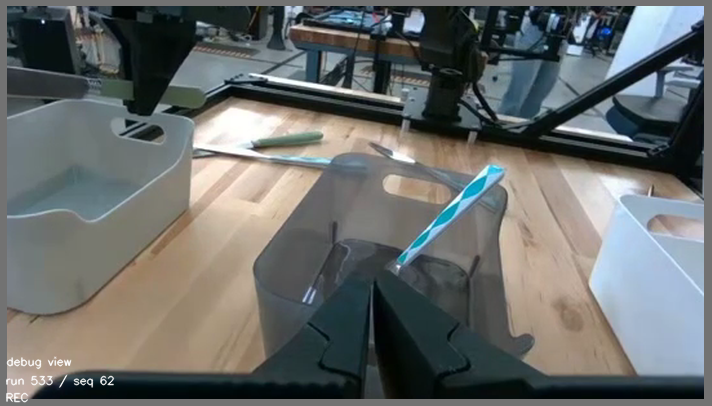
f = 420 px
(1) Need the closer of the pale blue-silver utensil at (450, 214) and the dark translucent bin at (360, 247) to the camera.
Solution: pale blue-silver utensil
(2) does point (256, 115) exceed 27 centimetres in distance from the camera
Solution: Yes.
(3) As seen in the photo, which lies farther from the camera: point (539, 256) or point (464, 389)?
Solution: point (539, 256)
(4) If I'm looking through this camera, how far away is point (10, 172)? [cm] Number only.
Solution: 33.8
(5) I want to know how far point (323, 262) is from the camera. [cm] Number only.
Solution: 34.9
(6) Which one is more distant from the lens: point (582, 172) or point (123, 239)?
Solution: point (582, 172)
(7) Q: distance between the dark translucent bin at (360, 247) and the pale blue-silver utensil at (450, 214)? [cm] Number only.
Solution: 9.9
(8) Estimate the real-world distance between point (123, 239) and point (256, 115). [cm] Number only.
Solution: 39.6
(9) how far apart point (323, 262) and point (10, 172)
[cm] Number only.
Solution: 27.7
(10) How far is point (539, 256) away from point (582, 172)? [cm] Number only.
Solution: 27.4
